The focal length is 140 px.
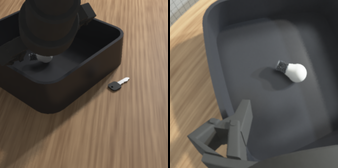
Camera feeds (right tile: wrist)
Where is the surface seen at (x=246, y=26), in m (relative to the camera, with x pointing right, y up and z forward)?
(-0.014, 0.083, 0.187)

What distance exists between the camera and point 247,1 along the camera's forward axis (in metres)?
0.14

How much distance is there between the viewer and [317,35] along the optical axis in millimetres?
192

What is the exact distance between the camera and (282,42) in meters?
0.19

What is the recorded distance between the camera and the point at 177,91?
17.4 cm

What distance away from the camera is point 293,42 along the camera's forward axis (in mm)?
188

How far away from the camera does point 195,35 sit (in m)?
0.18

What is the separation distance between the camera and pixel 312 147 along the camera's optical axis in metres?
0.16

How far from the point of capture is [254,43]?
0.605ft

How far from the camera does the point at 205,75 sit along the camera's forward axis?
179 mm
